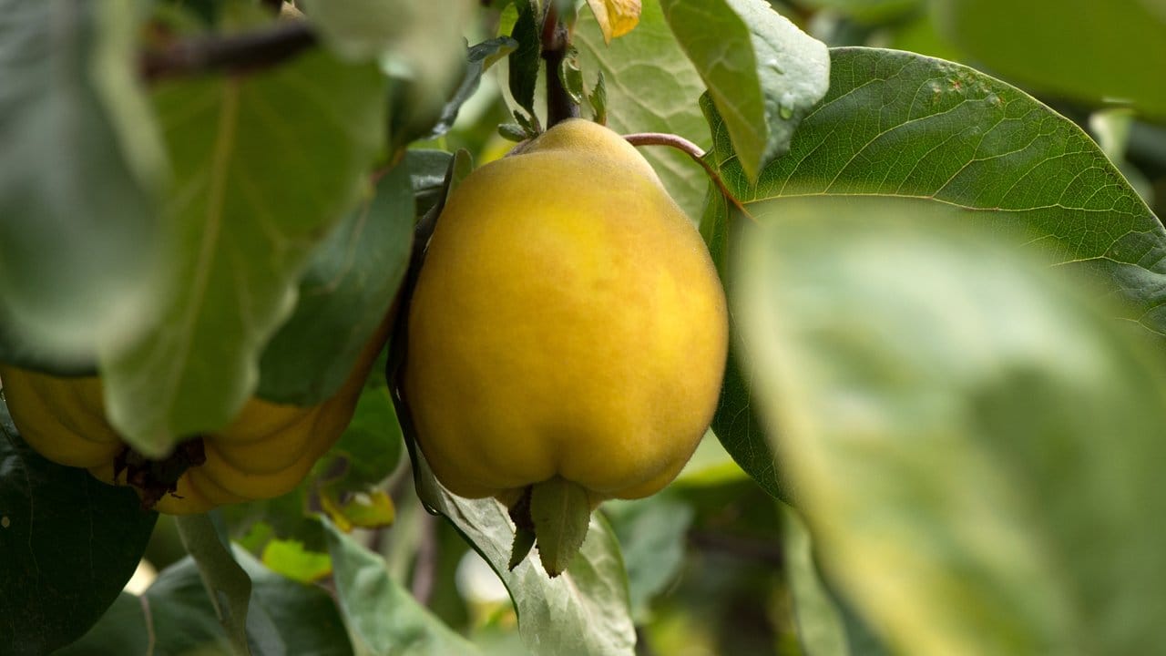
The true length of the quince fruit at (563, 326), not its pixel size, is 0.106 m.
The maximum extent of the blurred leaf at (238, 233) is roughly 0.085 m.
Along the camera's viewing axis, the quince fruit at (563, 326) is 0.439 m out.
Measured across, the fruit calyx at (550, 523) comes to 0.021 m.
